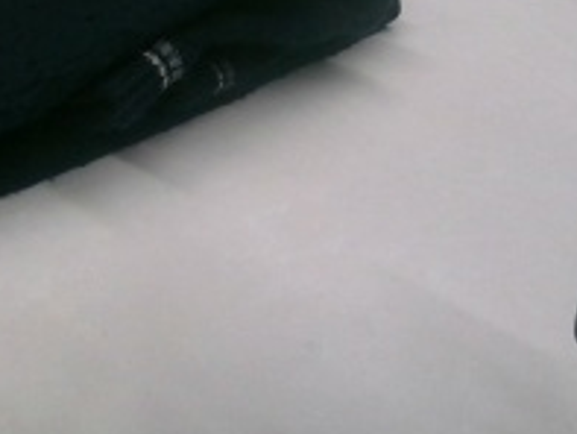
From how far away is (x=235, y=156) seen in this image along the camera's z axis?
7.31 inches

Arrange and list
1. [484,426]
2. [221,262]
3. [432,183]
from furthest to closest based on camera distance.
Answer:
1. [432,183]
2. [221,262]
3. [484,426]

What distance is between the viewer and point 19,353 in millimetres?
134

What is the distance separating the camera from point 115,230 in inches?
6.35

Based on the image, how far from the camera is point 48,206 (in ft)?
0.540

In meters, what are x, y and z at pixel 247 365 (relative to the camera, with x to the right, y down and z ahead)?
(-0.009, 0.032, 0.138)

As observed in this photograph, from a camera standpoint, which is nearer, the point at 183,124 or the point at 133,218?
the point at 133,218

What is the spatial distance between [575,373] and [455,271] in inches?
1.33

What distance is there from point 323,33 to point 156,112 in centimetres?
6.2

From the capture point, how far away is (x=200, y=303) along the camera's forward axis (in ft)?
0.486

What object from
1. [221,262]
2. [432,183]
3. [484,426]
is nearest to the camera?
[484,426]

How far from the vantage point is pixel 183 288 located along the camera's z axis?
0.151 metres

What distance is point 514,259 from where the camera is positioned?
0.168m

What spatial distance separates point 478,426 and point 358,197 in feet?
0.221

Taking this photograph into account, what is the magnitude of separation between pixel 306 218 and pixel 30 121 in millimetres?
79

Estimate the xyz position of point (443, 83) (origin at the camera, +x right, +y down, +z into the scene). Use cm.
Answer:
(5.2, -4.5, 22.2)

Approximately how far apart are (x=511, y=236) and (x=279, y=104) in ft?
0.262

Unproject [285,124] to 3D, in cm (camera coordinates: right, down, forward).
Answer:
(-0.1, -2.9, 19.8)

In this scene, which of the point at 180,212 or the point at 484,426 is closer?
the point at 484,426

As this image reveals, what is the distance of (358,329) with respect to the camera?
5.81 inches

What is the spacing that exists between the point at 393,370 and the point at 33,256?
89mm

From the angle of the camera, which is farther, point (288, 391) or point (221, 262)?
point (221, 262)

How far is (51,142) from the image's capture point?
0.172 meters
